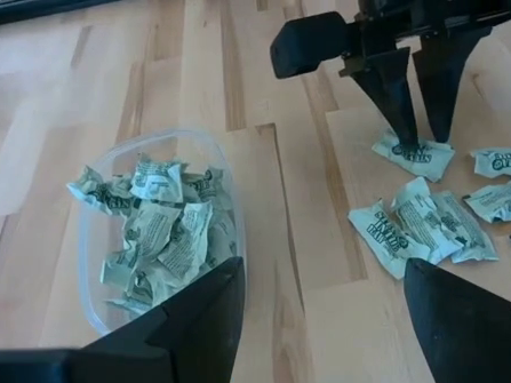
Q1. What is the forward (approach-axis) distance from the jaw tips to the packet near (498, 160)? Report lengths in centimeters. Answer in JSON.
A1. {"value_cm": 16.2}

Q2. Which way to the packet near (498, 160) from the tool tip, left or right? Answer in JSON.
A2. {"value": "right"}

